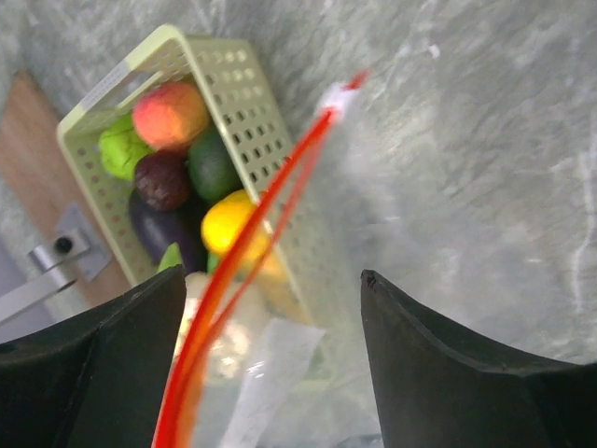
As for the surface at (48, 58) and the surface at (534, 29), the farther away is the surface at (48, 58).
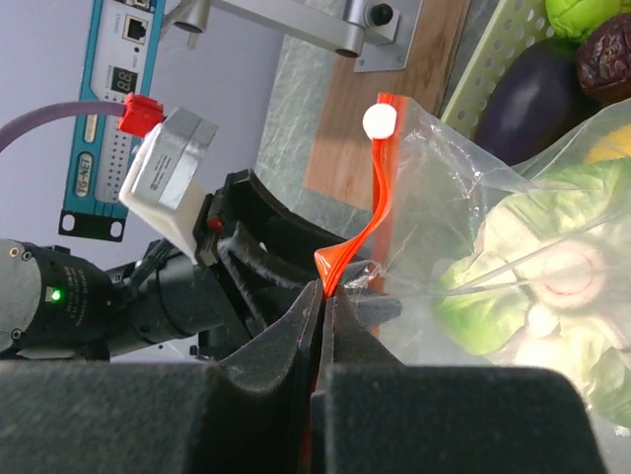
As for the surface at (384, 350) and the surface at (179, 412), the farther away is the surface at (384, 350).
